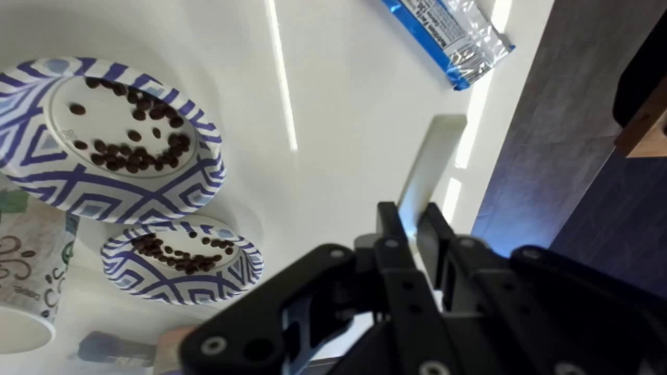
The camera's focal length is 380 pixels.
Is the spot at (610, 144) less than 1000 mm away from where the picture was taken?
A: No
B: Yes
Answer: A
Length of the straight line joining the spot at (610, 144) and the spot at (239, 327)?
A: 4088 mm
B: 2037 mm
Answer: B
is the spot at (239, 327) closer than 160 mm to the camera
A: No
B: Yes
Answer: B
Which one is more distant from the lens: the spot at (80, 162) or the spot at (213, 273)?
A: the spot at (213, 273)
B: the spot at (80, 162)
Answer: A
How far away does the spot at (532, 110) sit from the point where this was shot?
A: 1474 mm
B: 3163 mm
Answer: A
